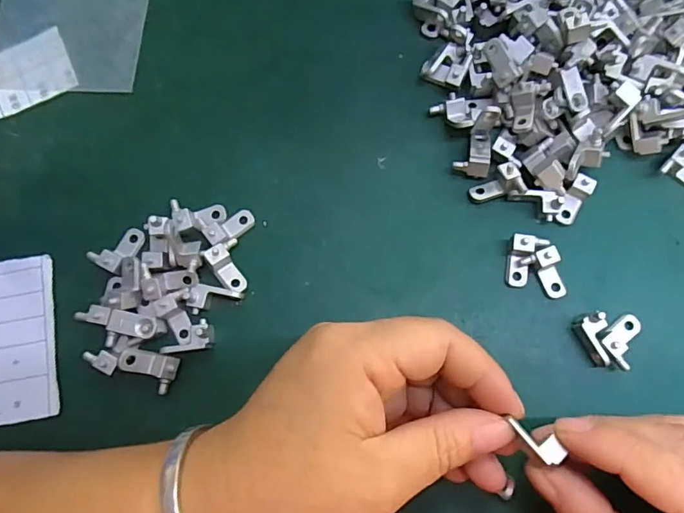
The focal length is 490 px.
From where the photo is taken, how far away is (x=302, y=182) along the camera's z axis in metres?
0.250

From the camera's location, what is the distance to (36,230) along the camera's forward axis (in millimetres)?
247

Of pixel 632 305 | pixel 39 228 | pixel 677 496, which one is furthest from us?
pixel 39 228

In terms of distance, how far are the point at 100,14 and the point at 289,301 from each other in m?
0.183

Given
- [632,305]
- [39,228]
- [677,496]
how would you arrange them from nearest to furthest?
[677,496] < [632,305] < [39,228]

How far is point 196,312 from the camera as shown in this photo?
232mm

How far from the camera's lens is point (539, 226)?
0.766 feet

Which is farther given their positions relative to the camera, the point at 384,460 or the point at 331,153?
the point at 331,153

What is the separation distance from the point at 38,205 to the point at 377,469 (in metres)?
0.211

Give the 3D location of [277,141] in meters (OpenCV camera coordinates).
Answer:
(-0.033, -0.059, 0.255)

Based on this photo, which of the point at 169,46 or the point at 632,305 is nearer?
the point at 632,305

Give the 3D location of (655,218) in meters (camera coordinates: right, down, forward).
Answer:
(0.152, -0.018, 0.232)

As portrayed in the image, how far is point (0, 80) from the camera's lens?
26.3 cm

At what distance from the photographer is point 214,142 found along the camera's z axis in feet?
0.831

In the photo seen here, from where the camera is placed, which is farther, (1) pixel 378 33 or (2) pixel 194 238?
(1) pixel 378 33

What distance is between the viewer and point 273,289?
237 mm

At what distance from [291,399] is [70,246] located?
15.1 cm

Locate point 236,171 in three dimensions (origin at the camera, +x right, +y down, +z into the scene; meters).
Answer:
(-0.053, -0.043, 0.251)

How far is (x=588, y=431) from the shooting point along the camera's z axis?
15.9cm

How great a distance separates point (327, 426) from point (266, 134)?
0.524 ft

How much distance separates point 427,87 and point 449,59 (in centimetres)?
1.7

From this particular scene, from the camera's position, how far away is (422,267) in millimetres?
235

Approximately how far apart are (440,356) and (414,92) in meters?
0.149
